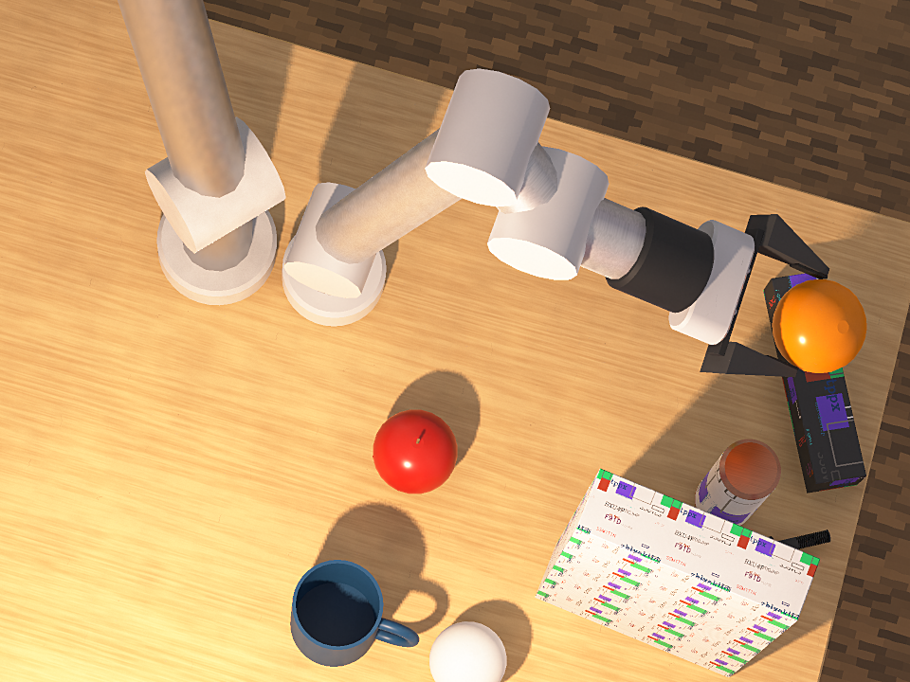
1. How far away does the ball at (467, 655) sit from the point where this was shot, in feet? Just the number.
7.3
2. Based on this photo, what's the distance between the mug at (341, 615) and the can at (739, 481), in feet? Just the number.
1.2
3. What distance separates the box at (675, 575) from the ball at (467, 655), in feet? Just the number.
0.9
4. what depth is the box at (675, 575) at
Report lengths in feet. Just the number.
6.7
